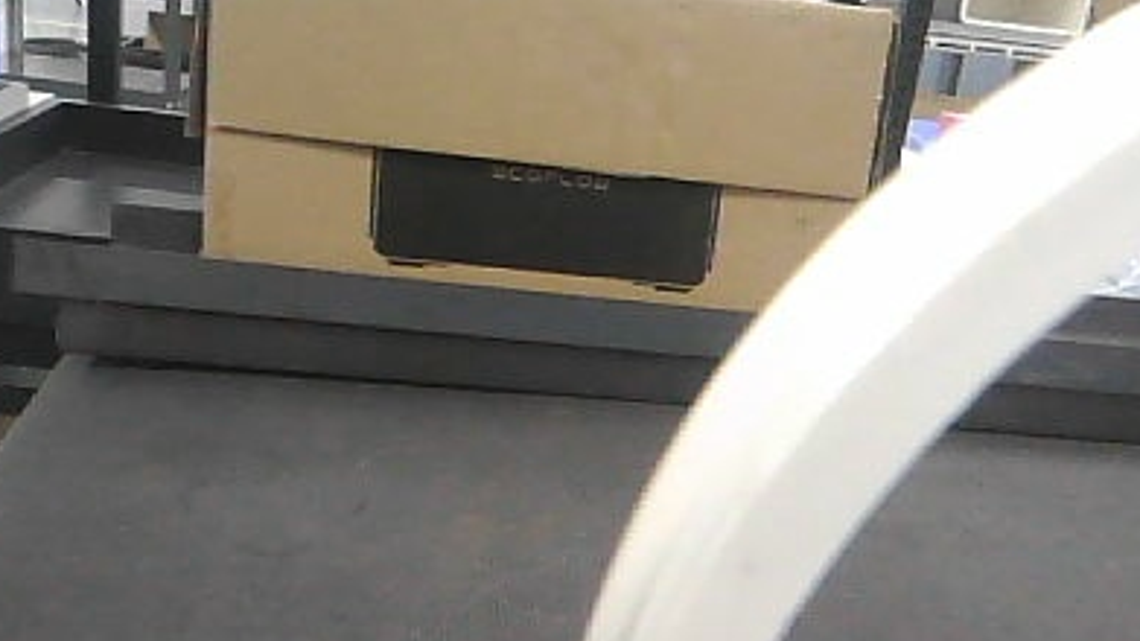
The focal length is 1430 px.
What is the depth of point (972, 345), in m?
0.08
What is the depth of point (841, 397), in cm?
8.0
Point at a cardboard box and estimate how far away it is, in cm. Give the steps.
Pixel: (450, 118)
Edges: (207, 88), (870, 171)
Span in pixels = sqrt((870 - 207)**2 + (171 - 88)**2) = 668 px
Actual span ~ 44.2 cm
Depth = focal length * actual span / span in pixels = 1430 * 44.2 / 668 = 94.6 cm
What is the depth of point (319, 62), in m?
0.92
